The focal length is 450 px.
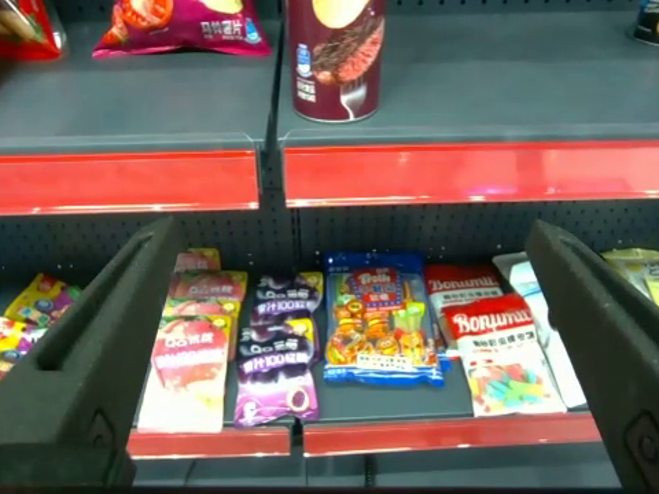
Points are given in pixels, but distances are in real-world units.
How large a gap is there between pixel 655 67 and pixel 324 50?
309mm

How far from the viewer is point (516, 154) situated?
11.71 inches

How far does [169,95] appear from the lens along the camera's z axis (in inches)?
13.96

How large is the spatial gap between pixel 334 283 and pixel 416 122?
417 mm

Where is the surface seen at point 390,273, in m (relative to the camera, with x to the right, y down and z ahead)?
(0.101, 0.045, 0.717)

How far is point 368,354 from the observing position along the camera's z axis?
1.998 feet

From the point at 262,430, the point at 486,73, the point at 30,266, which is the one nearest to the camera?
the point at 486,73

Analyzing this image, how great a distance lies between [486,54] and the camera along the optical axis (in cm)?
42.3

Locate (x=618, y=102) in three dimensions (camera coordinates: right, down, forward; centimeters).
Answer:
(22.0, -11.0, 33.7)

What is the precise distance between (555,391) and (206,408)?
0.47 meters

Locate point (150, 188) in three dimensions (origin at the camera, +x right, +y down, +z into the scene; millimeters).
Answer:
(-120, -39, 297)

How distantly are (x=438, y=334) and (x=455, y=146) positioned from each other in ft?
1.37

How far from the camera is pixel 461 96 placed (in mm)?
348

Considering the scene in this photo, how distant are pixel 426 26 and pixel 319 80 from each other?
0.25 meters

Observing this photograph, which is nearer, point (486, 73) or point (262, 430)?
point (486, 73)

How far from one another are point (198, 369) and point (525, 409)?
44.2 cm

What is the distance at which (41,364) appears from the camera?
0.08 metres

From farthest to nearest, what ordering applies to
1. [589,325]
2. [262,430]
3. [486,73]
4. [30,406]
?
[262,430] → [486,73] → [589,325] → [30,406]

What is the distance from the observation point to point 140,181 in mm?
295

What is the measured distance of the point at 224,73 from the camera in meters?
0.39

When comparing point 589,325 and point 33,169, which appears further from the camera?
point 33,169

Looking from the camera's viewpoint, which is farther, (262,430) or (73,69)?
(262,430)

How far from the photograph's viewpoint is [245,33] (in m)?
0.41
